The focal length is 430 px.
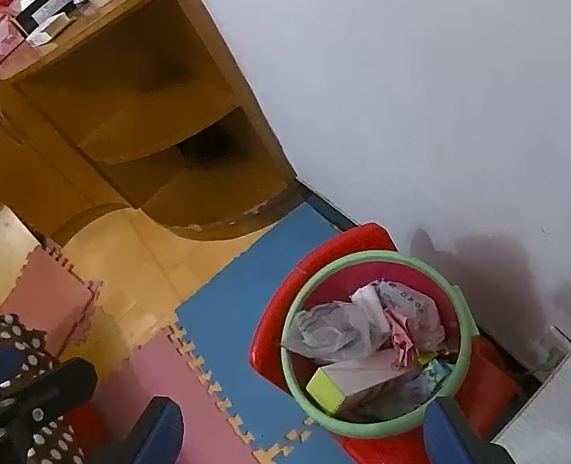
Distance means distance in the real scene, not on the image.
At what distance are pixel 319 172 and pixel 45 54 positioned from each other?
0.71 metres

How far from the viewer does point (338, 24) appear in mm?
501

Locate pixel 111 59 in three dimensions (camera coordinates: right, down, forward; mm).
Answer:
(-486, -497, 1059)

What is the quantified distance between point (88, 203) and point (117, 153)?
0.63 m

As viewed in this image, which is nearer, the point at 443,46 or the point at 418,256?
the point at 443,46

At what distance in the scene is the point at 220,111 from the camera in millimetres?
1002

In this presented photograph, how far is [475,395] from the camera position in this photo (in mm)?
624

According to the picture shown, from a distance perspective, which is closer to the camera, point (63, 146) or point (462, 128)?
point (462, 128)

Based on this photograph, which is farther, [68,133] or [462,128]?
[68,133]

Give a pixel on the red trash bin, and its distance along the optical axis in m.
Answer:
(377, 339), 0.549 m

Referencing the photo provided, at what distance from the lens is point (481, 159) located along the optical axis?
1.513 ft

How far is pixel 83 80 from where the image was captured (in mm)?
1058

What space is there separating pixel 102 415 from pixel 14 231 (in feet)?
3.46

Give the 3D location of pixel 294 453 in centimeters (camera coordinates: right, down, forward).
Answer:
(1.7, 53.4, 93.2)

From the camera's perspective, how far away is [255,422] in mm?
1010

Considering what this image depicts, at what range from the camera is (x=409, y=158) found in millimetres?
612

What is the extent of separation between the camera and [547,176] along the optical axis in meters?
0.38

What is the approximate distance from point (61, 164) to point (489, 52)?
1.45 metres

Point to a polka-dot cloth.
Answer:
(21,346)
